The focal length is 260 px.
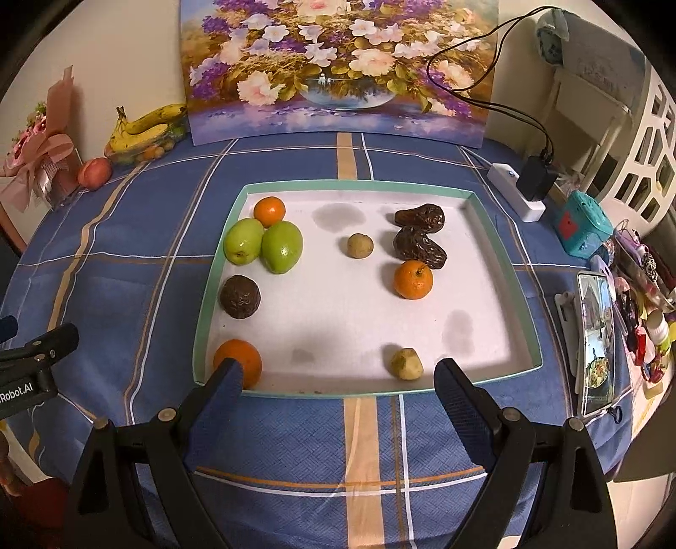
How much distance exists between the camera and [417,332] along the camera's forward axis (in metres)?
0.215

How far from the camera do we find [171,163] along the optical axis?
14.50 inches

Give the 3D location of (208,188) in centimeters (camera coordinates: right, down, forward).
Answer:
(-18.3, -14.4, 31.6)

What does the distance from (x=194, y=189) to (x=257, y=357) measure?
11.12 inches

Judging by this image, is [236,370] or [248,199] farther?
[248,199]

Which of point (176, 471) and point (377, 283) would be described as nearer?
point (176, 471)

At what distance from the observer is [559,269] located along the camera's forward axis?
0.259 metres

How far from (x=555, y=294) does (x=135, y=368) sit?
476mm

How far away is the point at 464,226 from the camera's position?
28.7 centimetres

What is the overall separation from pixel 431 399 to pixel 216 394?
0.167 m

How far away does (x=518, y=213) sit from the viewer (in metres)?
0.314

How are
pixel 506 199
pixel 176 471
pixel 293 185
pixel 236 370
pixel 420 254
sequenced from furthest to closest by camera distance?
pixel 506 199, pixel 293 185, pixel 420 254, pixel 236 370, pixel 176 471

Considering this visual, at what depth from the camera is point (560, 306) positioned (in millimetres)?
229

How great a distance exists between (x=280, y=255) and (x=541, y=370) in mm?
281

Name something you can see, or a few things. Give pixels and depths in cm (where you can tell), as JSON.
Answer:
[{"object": "yellowish fruit", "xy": [407, 364], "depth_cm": 17.9}, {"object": "power strip", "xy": [513, 192], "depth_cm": 31.1}, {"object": "stem", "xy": [420, 270], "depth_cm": 21.2}, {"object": "phone", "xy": [596, 338]}, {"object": "big orange", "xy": [243, 351], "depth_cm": 17.4}, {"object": "small tan fruit", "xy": [360, 246], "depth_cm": 23.7}]

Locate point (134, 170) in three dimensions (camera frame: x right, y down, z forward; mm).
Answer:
(-424, -251, 378)

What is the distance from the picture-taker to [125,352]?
7.59 inches

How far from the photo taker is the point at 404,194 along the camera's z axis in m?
0.292
